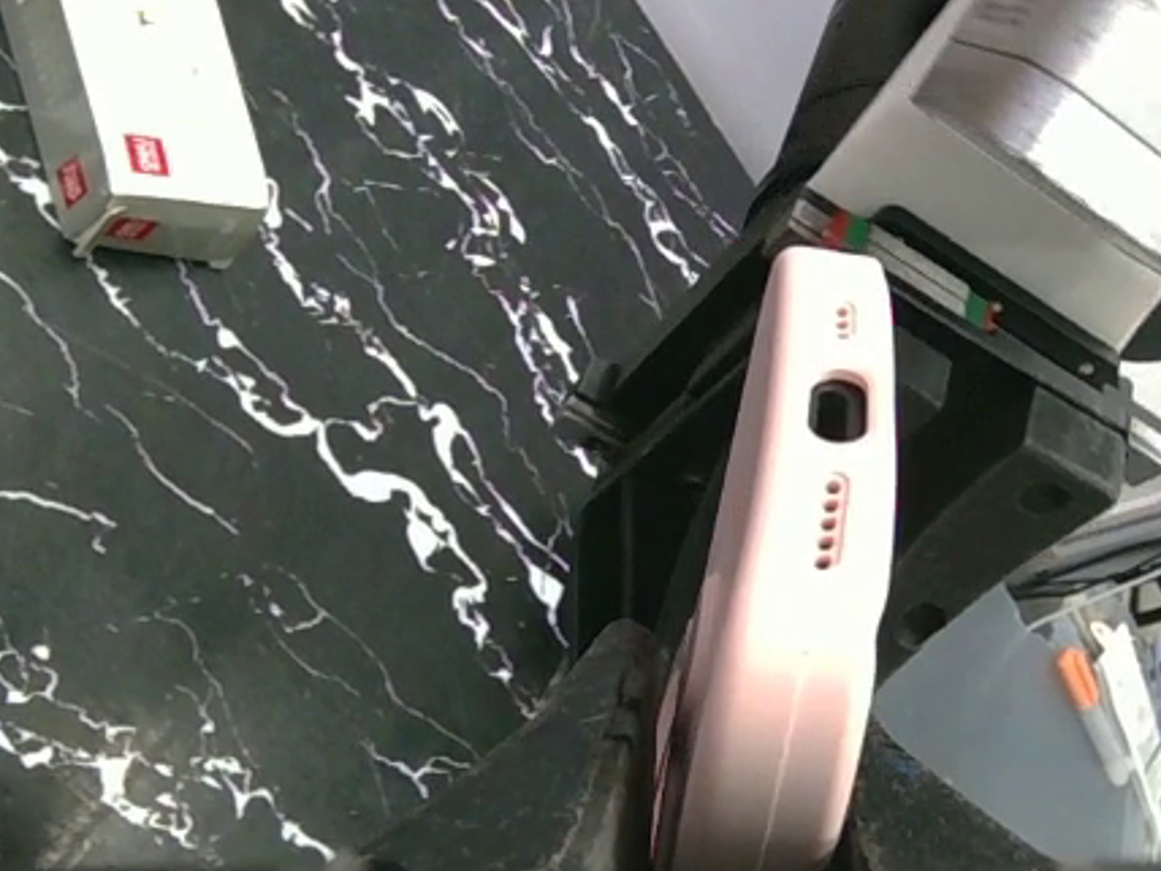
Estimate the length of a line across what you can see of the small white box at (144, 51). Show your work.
Actual size ≈ 6.3 cm
Edges: (22, 84), (224, 31)
Size in pixels = √((224 - 22)² + (84 - 31)²) = 209 px
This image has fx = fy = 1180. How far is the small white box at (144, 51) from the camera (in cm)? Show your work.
Distance from the camera = focal length × actual size / size in pixels = 1180 × 6.3 / 209 = 35.6 cm
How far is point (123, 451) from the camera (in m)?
0.350
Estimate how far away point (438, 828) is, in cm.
8.3
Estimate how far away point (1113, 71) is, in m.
0.130
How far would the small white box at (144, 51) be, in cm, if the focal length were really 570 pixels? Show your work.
Distance from the camera = focal length × actual size / size in pixels = 570 × 6.3 / 209 = 17.2 cm
